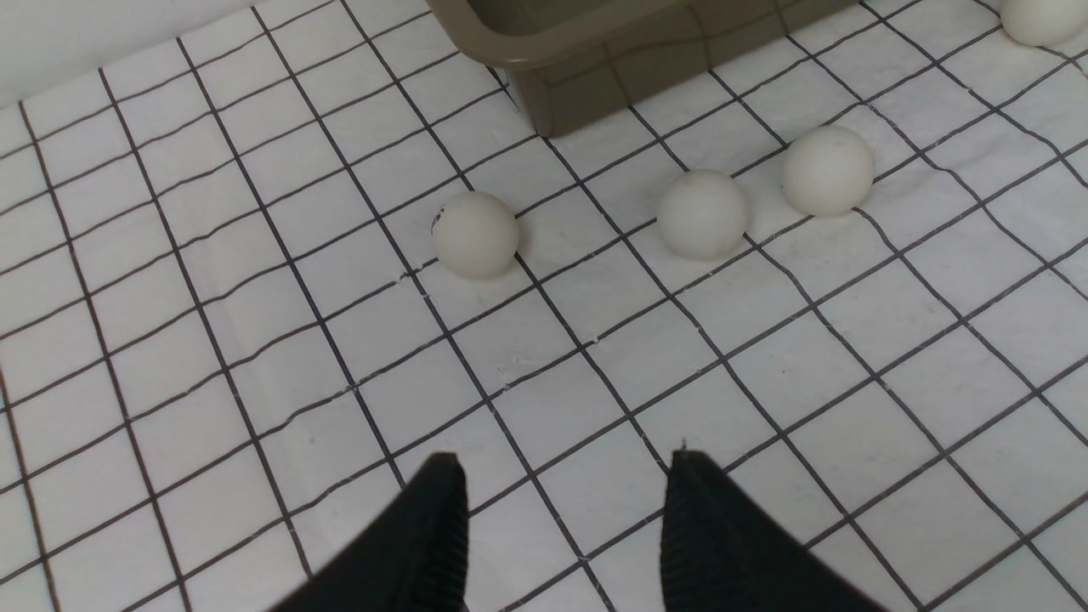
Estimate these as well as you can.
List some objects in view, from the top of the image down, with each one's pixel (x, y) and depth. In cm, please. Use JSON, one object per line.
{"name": "olive plastic bin", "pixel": [568, 65], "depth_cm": 33.6}
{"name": "white ball", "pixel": [830, 170], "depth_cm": 34.0}
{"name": "white ball", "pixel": [704, 215], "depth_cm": 33.4}
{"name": "white ball", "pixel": [474, 235], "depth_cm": 33.7}

